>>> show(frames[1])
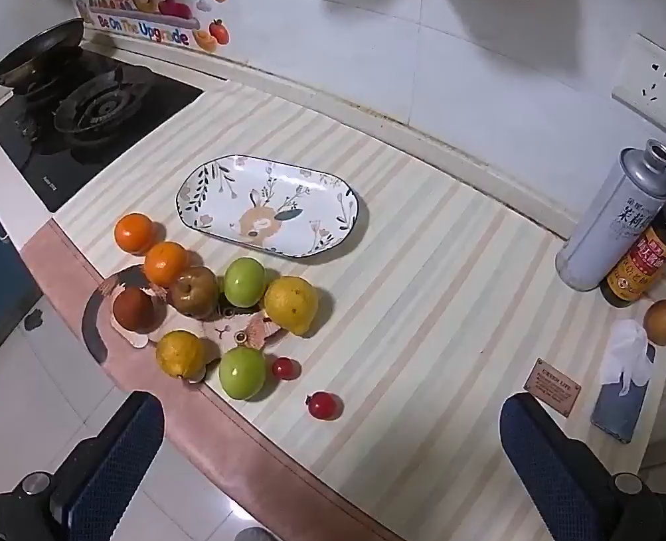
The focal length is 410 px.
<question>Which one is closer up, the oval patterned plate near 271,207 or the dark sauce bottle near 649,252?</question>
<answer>Should be the dark sauce bottle.</answer>
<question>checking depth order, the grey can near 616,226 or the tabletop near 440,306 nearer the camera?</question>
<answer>The grey can is closer to the camera.</answer>
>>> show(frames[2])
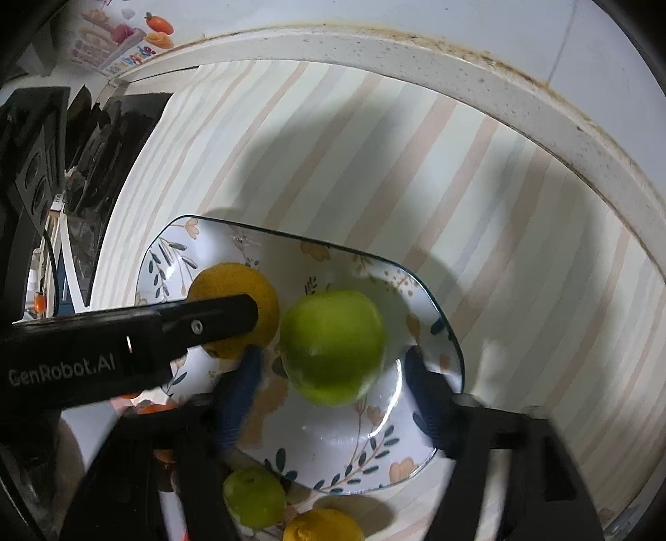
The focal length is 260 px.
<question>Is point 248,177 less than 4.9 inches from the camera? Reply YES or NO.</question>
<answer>NO</answer>
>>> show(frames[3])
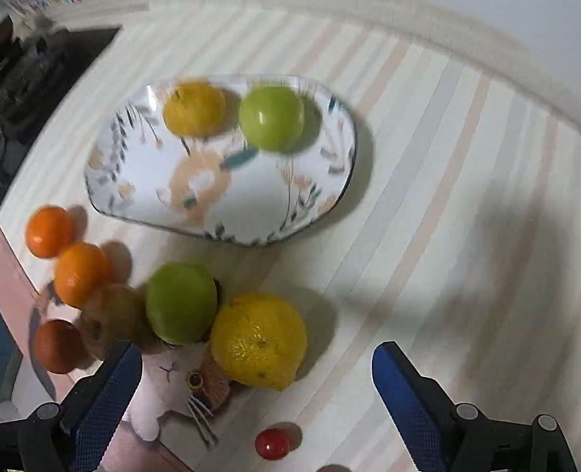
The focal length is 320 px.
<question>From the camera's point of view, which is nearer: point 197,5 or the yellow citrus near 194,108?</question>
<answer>I'd say the yellow citrus near 194,108.</answer>
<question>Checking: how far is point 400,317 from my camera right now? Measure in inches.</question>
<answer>I'd estimate 9 inches.</answer>
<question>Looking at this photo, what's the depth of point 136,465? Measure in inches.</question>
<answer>Estimated at 9 inches.</answer>
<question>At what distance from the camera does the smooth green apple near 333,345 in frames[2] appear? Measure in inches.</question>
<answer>Its depth is about 4 inches.</answer>
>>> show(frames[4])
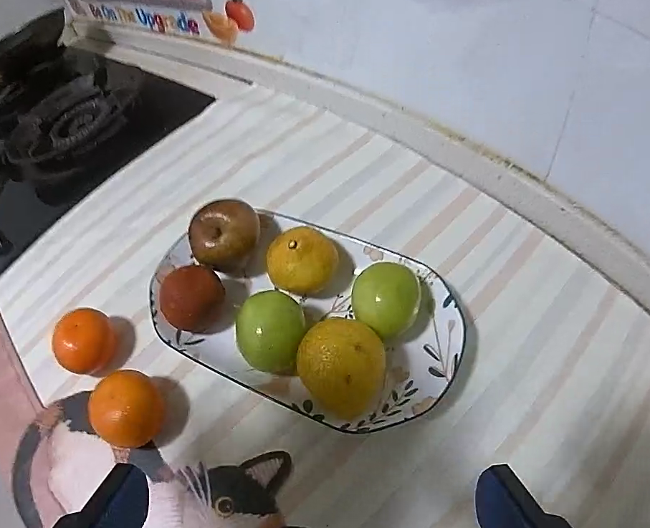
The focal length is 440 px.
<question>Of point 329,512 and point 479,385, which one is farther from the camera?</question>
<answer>Point 479,385 sits farther back.</answer>
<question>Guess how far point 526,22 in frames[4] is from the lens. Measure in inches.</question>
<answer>12 inches.</answer>
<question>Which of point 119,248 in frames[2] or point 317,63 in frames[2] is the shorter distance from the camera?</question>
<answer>point 317,63 in frames[2]</answer>
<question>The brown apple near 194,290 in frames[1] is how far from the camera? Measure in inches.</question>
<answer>The camera is 19 inches from the brown apple near 194,290 in frames[1].</answer>
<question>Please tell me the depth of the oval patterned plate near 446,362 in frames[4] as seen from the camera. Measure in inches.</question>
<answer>Approximately 13 inches.</answer>
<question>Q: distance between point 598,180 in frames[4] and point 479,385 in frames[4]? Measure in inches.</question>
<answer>Around 9 inches.</answer>
